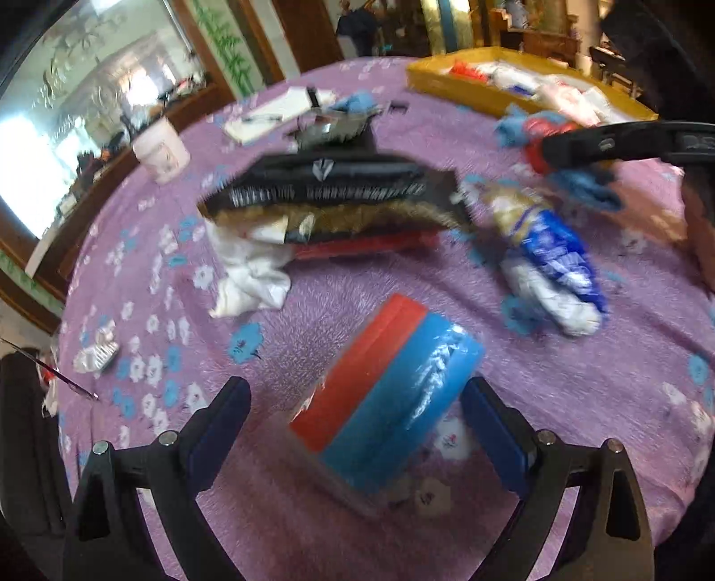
the black snack bag located at (x=331, y=187)–point (x=516, y=222) distance	8.8 cm
the black snack bag located at (x=331, y=187) camera distance	12.0 cm
the blue-white packet located at (x=544, y=250) camera range	9.9 cm
farther object (point (x=362, y=89) | the white cloth located at (x=250, y=272))	point (x=362, y=89)
estimated 3D distance, the blue-white packet located at (x=544, y=250) to the white cloth located at (x=250, y=272)	15.5 cm
farther of point (x=342, y=466) and point (x=264, y=278)	point (x=264, y=278)
